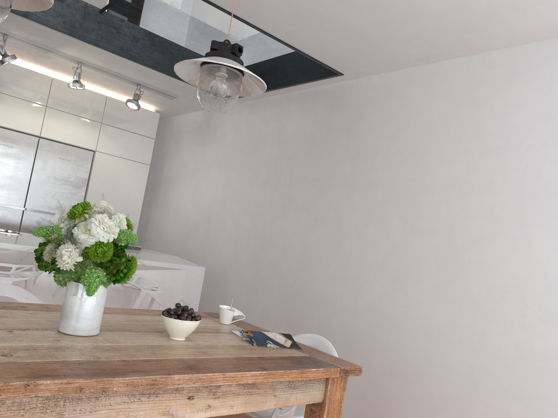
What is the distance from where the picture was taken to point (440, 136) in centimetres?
306

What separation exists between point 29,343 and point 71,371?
27 centimetres

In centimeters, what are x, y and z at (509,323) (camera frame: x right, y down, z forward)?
(121, 60, 254)

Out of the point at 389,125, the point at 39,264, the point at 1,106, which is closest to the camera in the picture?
the point at 39,264

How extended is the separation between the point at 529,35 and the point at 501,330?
1.61 metres

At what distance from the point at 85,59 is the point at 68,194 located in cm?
145

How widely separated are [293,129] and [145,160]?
7.12 feet

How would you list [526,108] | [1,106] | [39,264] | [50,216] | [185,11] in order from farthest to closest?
[50,216]
[1,106]
[185,11]
[526,108]
[39,264]

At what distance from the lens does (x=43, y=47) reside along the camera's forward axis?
4.16m

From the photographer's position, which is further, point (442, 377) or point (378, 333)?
point (378, 333)

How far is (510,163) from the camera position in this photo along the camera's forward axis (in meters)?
2.69

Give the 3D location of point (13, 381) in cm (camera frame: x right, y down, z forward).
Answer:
(-58, 38, 106)

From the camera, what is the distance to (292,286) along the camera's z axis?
3.82m

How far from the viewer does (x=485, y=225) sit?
8.98ft

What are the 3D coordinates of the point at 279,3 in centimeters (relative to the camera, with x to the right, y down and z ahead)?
(0, -118, 278)

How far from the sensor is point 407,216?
3134 millimetres

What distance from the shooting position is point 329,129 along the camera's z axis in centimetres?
383

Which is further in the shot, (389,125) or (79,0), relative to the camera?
(79,0)

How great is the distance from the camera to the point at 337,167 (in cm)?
369

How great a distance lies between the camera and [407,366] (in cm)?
294

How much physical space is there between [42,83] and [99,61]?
0.89 metres

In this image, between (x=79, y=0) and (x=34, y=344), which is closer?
(x=34, y=344)

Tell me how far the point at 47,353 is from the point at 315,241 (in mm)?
2584
